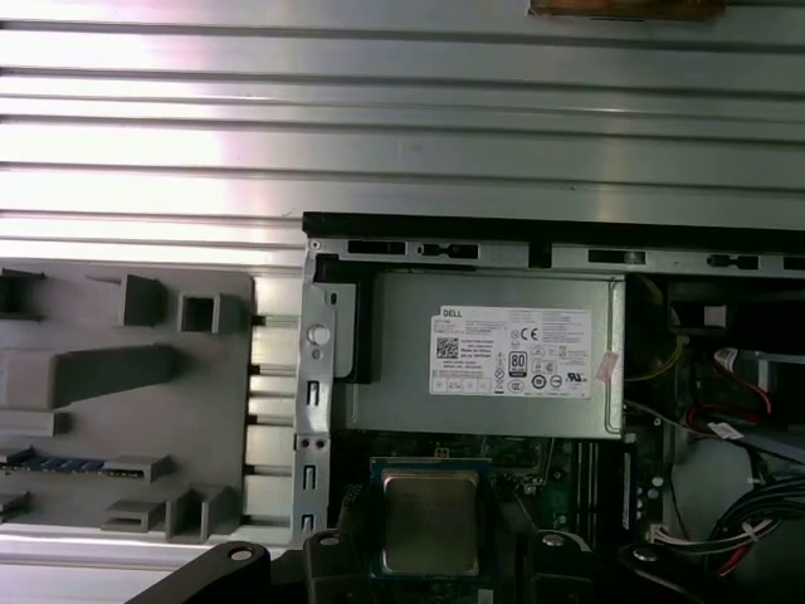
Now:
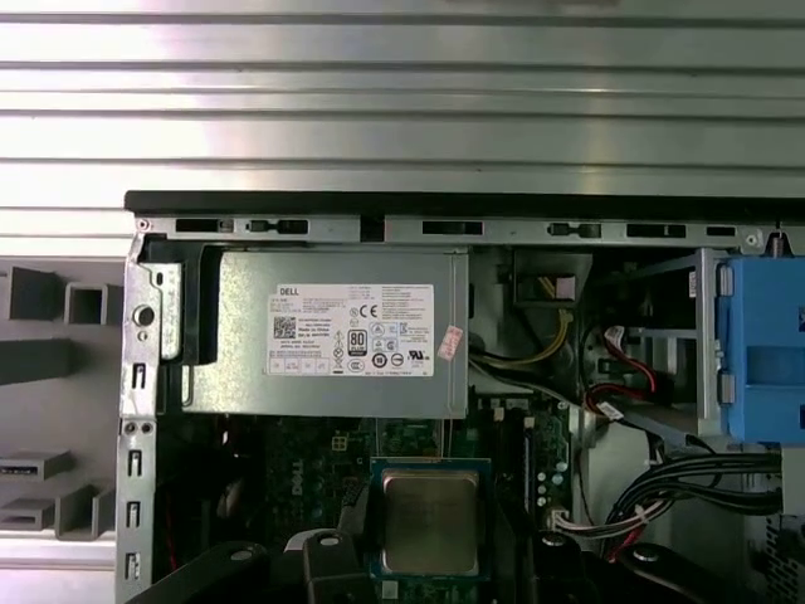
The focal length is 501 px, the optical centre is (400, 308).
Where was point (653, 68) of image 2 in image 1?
[749, 93]
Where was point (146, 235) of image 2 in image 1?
[318, 256]
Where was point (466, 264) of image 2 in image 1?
[623, 291]
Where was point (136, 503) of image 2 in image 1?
[310, 516]
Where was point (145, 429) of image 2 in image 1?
[319, 445]
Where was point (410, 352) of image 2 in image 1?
[569, 375]
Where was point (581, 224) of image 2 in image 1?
[740, 256]
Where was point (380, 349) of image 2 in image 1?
[540, 370]
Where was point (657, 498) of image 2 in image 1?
[763, 517]
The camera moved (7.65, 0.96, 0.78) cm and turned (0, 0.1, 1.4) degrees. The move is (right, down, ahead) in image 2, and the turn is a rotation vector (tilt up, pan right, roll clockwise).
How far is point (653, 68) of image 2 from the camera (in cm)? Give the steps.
Match in image 1: (749, 93)
Lens distortion: small
Corrected for the turn = (749, 93) rotated by (0, -0.1, -1.4) degrees = (742, 85)
Parallax in x = 742 - 653 = 89 px
Pixels from centre = 742 - 400 = 342 px
Depth = (focal length * move right - pixels from centre * move ahead) / parallax = (501 * 7.65 - 342 * 0.78) / 89 = (3832.65 - 266.76) / 89 = 3565.89 / 89 = 40.1 cm
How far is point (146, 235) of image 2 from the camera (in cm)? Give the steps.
Match in image 1: (318, 256)
Lens distortion: small
Corrected for the turn = (318, 256) rotated by (0, -0.1, -1.4) degrees = (316, 258)
Parallax in x = 316 - 146 = 170 px
Pixels from centre = 316 - 400 = -84 px
Depth = (focal length * move right - pixels from centre * move ahead) / parallax = (501 * 7.65 - (-84) * 0.78) / 170 = (3832.65 - (-65.52)) / 170 = 3898.17 / 170 = 22.9 cm
